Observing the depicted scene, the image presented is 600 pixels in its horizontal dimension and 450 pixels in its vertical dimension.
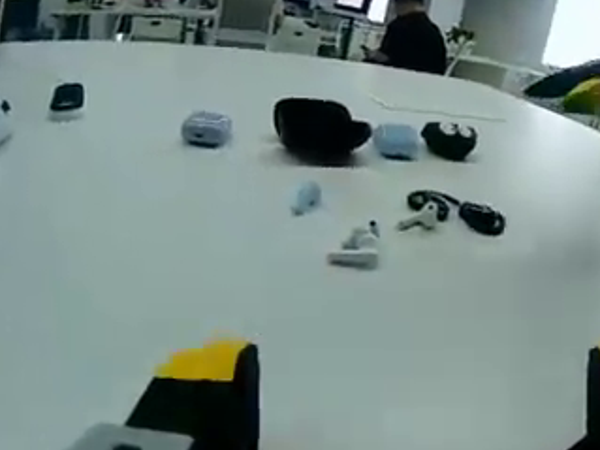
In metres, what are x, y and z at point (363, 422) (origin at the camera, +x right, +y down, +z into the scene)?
(0.020, 0.082, 0.148)

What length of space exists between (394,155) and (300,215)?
0.628 ft

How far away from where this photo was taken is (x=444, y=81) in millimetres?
1107

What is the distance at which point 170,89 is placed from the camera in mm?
567

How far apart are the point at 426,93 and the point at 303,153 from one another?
0.580 metres

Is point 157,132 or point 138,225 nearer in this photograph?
point 138,225

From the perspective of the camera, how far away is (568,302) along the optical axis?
0.713 ft

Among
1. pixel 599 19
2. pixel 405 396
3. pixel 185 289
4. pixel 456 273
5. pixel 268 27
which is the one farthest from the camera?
pixel 599 19

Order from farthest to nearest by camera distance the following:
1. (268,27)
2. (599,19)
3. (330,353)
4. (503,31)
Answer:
(503,31) > (599,19) > (268,27) > (330,353)

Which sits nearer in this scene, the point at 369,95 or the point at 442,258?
the point at 442,258

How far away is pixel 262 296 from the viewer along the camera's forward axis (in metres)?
0.213

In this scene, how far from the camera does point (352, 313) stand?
0.208 meters

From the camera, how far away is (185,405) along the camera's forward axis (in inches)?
3.38

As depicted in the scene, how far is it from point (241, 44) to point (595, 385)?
9.515 ft

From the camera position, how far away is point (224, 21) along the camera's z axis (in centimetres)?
248.1

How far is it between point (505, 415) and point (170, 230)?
21.8 cm

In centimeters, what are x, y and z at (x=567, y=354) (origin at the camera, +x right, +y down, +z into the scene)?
(14.0, 7.9, 17.6)

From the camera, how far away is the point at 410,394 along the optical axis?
0.161 m

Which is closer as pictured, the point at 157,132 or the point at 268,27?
the point at 157,132

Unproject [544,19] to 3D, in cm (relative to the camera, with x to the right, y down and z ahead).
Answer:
(345.7, -299.9, 441.8)

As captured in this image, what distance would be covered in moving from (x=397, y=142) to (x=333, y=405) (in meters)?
0.327

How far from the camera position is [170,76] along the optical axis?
2.106ft

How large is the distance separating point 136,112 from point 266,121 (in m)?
0.169
